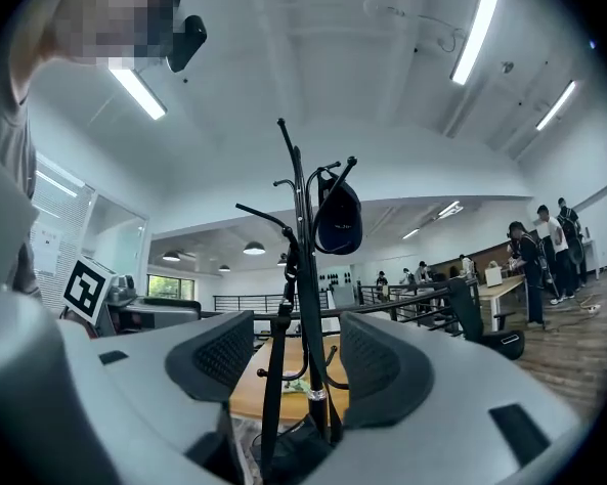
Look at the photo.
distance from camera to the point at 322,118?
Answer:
82.1in
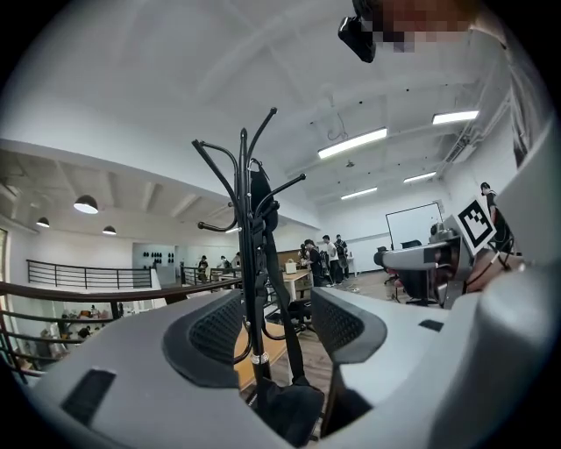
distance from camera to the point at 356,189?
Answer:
186.2in
